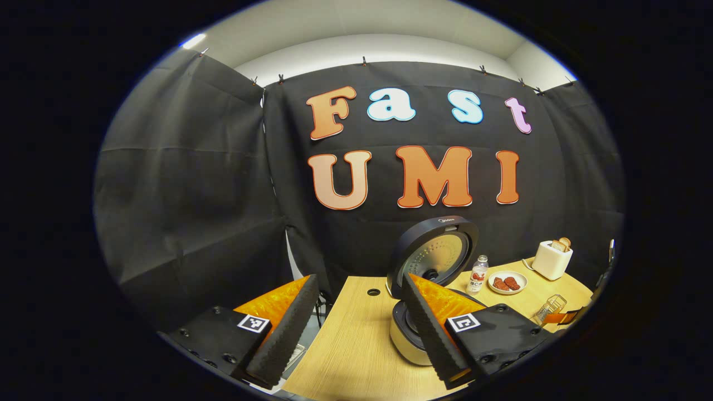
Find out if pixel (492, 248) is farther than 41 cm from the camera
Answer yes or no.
yes
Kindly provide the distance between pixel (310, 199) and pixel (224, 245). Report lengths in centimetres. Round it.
About 55 cm apart.
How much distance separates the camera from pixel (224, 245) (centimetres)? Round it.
53 cm.
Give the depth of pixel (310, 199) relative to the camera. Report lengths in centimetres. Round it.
98 cm.
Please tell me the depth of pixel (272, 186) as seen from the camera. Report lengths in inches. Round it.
37 in or so.
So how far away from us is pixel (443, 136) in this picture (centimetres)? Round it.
71 cm, roughly.
